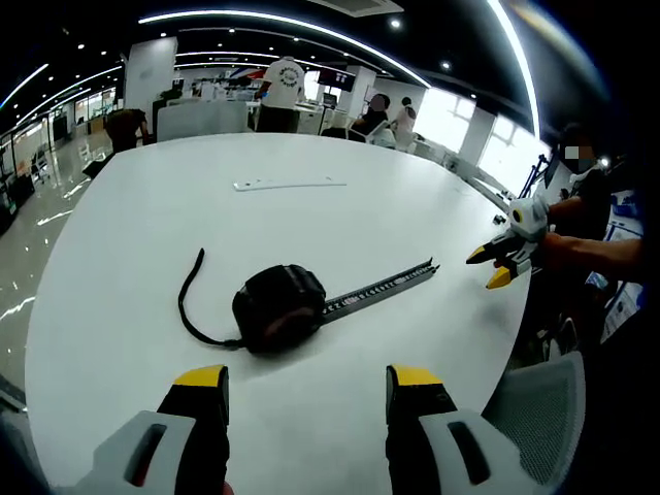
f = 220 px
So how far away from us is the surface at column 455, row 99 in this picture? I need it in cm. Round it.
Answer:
337
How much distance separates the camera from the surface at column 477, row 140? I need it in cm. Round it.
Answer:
337
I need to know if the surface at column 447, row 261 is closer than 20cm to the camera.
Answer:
no
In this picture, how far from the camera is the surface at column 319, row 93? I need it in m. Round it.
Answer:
4.11
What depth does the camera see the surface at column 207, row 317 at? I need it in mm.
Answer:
220
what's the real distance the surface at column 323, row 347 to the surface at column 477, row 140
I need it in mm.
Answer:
5613
